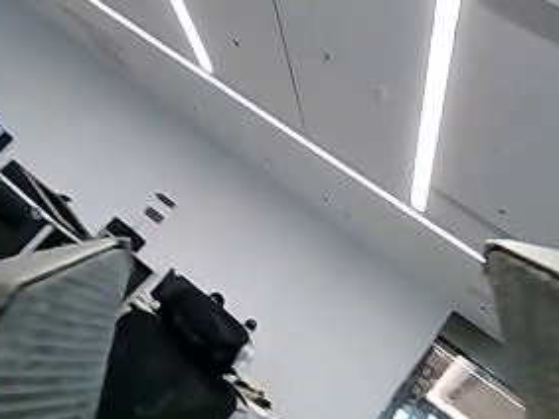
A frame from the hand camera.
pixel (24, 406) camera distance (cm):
6.9
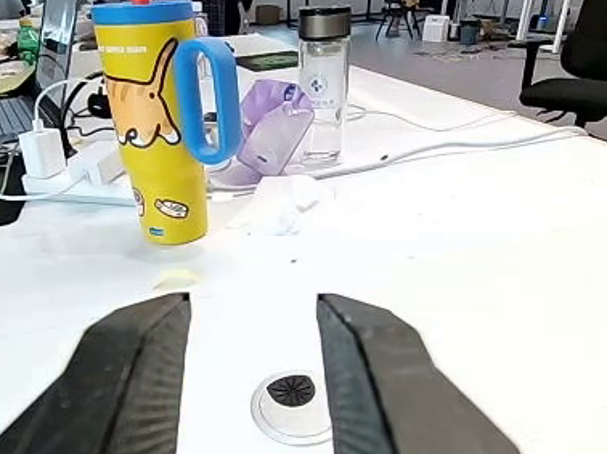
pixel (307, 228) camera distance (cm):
44.2
